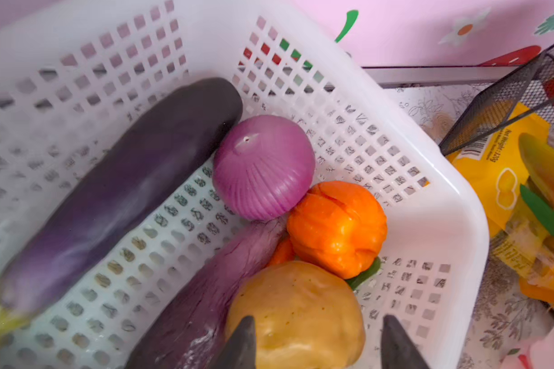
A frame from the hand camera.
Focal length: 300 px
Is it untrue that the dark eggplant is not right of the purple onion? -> no
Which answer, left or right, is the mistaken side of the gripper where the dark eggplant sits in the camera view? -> right
